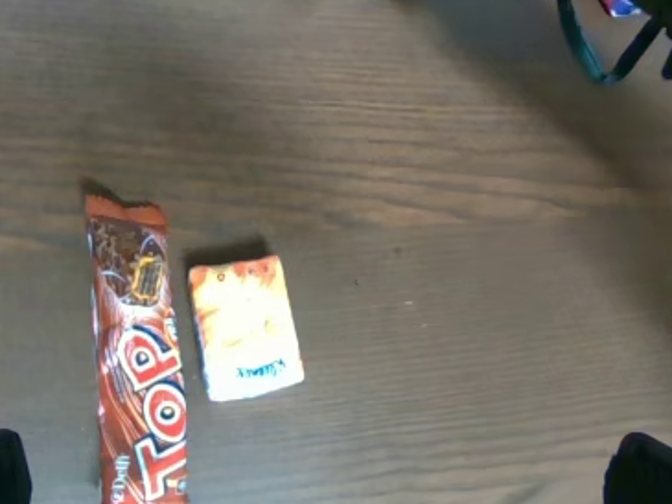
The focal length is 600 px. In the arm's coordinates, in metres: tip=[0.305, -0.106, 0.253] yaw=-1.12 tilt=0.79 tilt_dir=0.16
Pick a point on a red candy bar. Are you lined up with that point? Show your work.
Red candy bar: at (139, 365)
Where the gripper would land if lowered vertically: (181, 443)
Error right in the image ≈ -0.026 m
Error up in the image ≈ 0.040 m
Image right, in the arm's axes = (cos(yaw), sin(yaw)) = (cos(-1.12), sin(-1.12)) = (0.436, -0.900)
Image up, in the arm's axes = (-sin(yaw), cos(yaw)) = (0.900, 0.436)
Move = error right * image right + error up * image up = -0.026 * (0.436, -0.900) + 0.040 * (0.900, 0.436) = (0.025, 0.041) m
New position = tip + move = (0.305, -0.106) + (0.025, 0.041) = (0.330, -0.065) m
Distance to move = sqrt(0.025^2 + 0.041^2) = 0.048 m
Lined up (within 0.02 m)? 0.048 >= 0.02, so no
